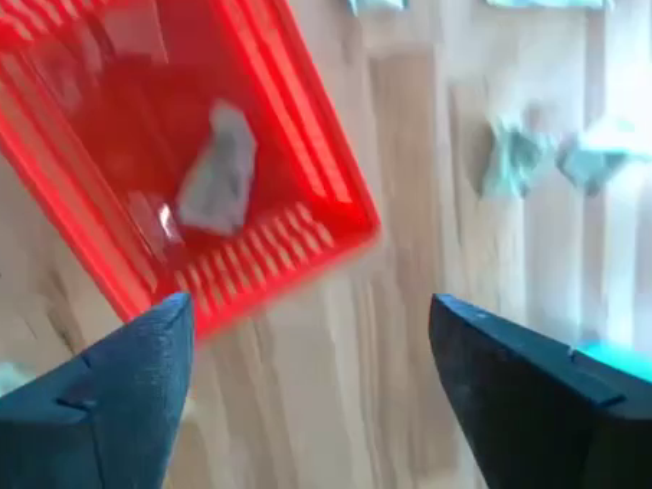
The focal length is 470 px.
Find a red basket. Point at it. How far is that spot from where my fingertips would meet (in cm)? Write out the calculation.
Where the fingertips would meet: pixel (319, 311), depth ~ 10.9 cm
Red basket: pixel (91, 58), depth ~ 20.8 cm
Forward = object depth - fingertip depth = 20.8 - 10.9 = 9.9 cm
Right of the fingertips ~ -9.2 cm
Down from the fingertips ~ -9.6 cm
Straight-line distance = sqrt(forward**2 + right**2 + down**2) = sqrt(9.9**2 + (-9.2)**2 + (-9.6)**2) = 16.6 cm
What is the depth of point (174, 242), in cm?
24.1
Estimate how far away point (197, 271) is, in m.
0.24
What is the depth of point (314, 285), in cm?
26.9
